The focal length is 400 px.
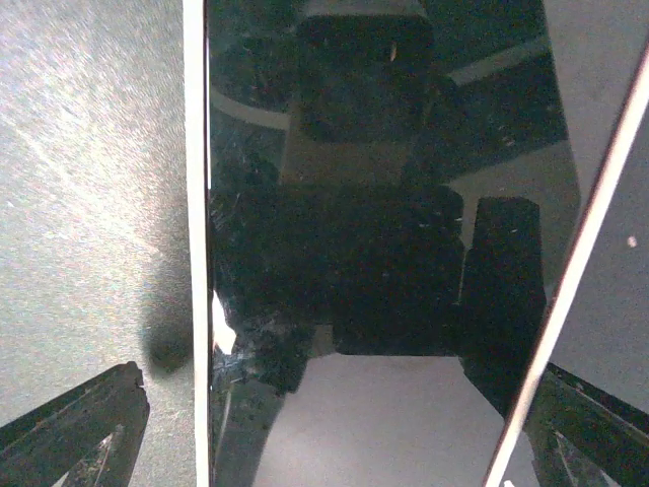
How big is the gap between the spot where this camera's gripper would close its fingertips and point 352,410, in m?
0.009

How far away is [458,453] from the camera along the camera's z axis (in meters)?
0.103

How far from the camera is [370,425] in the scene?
0.100 m

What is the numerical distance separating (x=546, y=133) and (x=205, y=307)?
77mm

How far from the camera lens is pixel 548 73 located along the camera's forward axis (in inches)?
2.76

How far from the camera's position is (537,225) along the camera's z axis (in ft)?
0.261

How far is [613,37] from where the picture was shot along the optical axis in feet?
0.225

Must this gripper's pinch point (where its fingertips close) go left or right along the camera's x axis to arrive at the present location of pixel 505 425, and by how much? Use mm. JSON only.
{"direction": "right", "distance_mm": 44}

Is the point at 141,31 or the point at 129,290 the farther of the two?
the point at 129,290

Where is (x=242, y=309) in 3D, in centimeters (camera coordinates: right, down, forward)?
(-1.7, 1.4, 8.7)

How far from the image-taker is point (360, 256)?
82 millimetres

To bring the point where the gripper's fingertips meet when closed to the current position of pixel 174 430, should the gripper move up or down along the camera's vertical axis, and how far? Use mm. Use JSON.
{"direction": "down", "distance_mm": 18}

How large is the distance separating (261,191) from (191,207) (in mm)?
15

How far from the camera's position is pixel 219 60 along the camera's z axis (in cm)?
6.9

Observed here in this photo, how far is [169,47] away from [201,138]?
1.8cm

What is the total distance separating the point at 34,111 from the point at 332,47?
0.060 metres

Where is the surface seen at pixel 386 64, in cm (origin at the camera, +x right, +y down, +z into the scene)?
(1.2, -3.2, 6.9)

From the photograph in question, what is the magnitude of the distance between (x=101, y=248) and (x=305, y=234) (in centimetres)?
4.7

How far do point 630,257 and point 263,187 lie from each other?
8.2 cm

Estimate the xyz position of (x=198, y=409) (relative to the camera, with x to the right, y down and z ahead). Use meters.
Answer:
(-0.031, 0.041, 0.099)

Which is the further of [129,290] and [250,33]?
[129,290]

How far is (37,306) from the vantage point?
95 mm

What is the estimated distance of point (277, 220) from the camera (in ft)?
0.262

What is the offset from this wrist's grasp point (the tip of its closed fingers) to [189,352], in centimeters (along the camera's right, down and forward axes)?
(-3.6, -0.6, 0.4)
